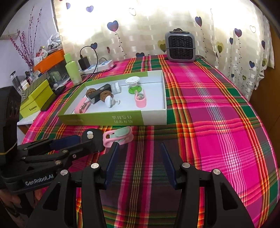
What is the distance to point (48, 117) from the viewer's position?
0.909 feet

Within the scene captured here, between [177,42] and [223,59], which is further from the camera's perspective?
[223,59]

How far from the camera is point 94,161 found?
0.491 feet

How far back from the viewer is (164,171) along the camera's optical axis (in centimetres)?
12.3

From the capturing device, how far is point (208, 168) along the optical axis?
0.358ft

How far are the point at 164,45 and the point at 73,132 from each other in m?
0.571

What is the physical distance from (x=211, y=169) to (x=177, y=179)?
8.2 centimetres

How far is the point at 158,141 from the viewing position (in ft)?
0.510

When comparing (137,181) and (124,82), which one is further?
(124,82)

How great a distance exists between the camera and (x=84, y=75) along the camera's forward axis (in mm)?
474

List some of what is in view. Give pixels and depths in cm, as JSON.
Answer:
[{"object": "plaid tabletop", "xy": [210, 123], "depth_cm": 15.6}]

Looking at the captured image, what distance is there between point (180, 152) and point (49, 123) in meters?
0.357

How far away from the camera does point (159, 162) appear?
0.436 feet

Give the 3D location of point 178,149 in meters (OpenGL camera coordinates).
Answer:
(0.055, -0.044, -0.139)

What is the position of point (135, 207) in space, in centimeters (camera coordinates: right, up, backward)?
(-0.5, -10.7, -9.6)

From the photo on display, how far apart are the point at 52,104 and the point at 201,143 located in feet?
1.617

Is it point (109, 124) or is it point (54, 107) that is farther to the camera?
point (54, 107)

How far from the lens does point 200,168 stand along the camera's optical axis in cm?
11.3
